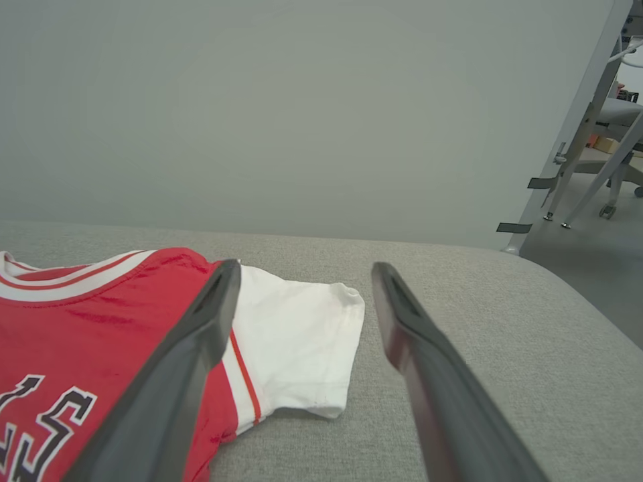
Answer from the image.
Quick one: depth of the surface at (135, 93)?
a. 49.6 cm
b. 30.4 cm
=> a. 49.6 cm
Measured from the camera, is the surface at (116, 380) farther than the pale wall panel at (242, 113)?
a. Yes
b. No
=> b. No
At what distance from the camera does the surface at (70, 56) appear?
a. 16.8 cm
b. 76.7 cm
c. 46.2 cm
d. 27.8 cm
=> c. 46.2 cm
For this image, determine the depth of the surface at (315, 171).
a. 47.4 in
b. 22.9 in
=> b. 22.9 in
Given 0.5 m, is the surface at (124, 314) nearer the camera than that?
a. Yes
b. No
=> a. Yes
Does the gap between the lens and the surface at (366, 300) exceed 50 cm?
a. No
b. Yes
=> a. No
